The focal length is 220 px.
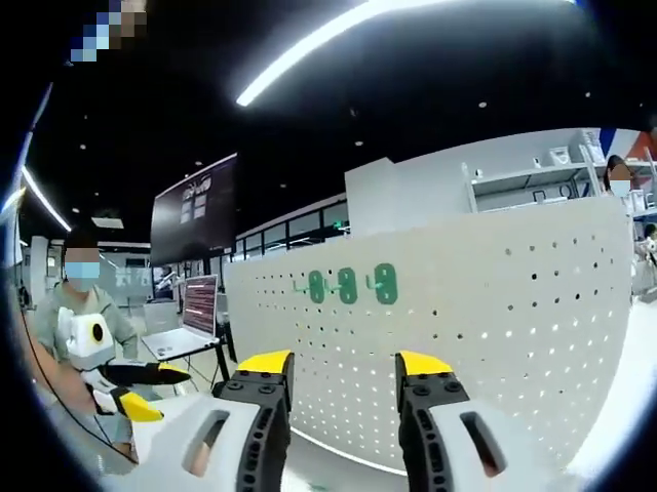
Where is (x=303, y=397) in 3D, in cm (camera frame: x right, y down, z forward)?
(-6.5, 25.2, 31.1)

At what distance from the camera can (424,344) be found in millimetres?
200

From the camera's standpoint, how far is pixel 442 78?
1.41 meters

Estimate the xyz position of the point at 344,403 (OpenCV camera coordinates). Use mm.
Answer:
(5, 220, 259)

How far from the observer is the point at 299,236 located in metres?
4.61

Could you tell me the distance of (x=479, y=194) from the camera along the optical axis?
6.397 feet

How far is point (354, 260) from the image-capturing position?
0.26 meters

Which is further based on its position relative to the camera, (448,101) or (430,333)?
(448,101)

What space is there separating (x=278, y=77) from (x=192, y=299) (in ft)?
5.40

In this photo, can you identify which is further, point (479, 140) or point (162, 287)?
point (162, 287)

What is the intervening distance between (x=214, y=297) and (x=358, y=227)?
247.9 centimetres

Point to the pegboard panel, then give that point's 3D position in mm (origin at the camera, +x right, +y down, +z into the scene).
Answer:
(512,327), at (161, 71, 147)

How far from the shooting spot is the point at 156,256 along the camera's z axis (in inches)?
28.43

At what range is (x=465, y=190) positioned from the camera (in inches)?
88.73

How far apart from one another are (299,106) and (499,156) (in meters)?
2.41

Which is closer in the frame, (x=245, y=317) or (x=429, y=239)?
(x=429, y=239)

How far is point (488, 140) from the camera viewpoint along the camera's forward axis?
202.7cm

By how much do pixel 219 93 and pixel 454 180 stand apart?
2.81 m
